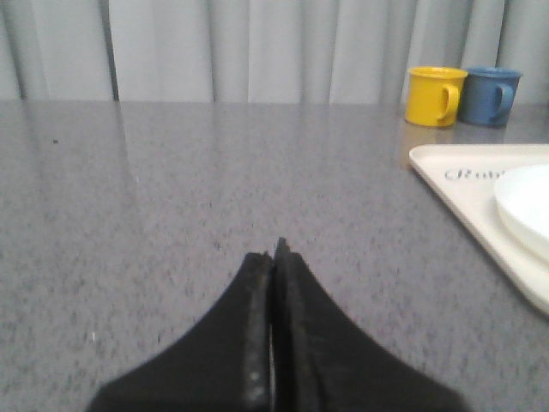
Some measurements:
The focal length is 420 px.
the surface at (x=437, y=338)-to-surface at (x=232, y=69) depth gap = 47 cm
the surface at (x=110, y=344)-to-surface at (x=369, y=84) depth gap = 49 cm
depth reading for the surface at (x=218, y=69) = 69 cm
lens-to-surface at (x=170, y=67) distance = 67 cm
the surface at (x=20, y=63) camera distance = 68 cm
3D distance between the surface at (x=369, y=84) and the surface at (x=232, y=69) = 23 cm
